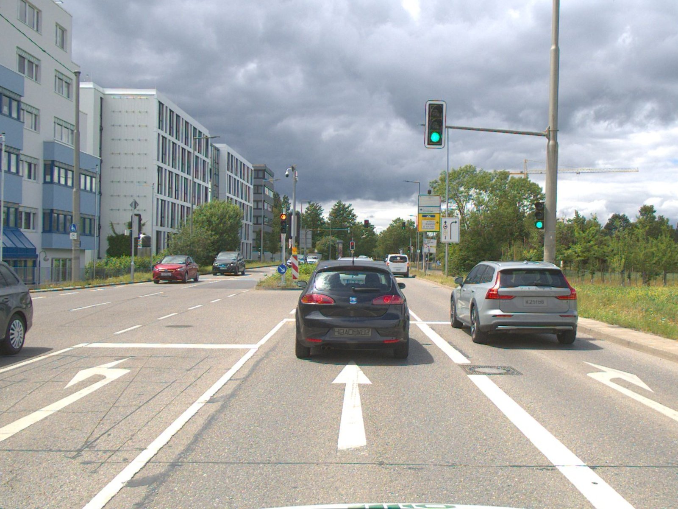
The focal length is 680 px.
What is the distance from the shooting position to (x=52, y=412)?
6727mm

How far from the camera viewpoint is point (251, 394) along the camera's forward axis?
7.67 metres

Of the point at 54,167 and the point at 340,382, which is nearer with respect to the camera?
the point at 340,382

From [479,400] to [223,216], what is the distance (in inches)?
2143

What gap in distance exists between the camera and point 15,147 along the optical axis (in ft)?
160

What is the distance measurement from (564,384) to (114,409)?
5.20 meters

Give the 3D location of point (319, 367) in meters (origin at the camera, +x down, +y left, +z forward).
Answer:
(1.49, 0.27, 9.51)

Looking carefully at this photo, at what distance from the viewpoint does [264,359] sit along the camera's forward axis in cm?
1026

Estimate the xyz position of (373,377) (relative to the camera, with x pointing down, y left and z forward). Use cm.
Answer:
(149, -44, 867)

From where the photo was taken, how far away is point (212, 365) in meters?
9.60

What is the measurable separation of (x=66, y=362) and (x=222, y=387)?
10.6 ft

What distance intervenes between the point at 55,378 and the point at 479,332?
7191mm

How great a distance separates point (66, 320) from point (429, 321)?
8.66 metres

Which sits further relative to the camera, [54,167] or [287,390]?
[54,167]

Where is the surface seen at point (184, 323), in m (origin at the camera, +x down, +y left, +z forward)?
(1.47, 3.44, 15.39)

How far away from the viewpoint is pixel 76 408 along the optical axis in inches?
273

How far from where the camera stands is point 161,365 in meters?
9.54

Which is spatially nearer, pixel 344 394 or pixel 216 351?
pixel 344 394

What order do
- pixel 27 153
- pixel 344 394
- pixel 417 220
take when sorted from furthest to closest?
pixel 417 220 > pixel 27 153 > pixel 344 394

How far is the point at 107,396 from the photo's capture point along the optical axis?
7494mm

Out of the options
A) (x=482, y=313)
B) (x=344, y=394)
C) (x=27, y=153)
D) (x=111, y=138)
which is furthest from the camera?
(x=111, y=138)

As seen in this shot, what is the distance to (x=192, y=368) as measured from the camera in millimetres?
9456

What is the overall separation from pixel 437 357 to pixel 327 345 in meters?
1.79
